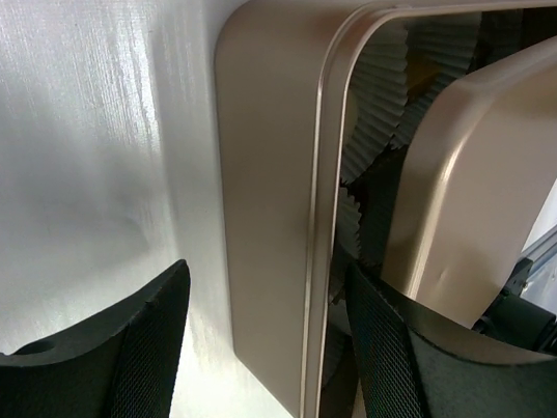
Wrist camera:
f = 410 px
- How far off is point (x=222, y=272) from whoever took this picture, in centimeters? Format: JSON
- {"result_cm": 18.3}
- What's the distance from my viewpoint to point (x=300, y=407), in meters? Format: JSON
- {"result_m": 0.171}
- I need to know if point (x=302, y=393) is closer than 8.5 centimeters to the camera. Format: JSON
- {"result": false}
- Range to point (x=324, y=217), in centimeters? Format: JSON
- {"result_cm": 12.4}
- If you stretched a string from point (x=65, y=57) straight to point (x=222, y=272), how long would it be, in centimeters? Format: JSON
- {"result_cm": 10.5}
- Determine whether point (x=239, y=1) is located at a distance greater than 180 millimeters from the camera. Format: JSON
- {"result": false}
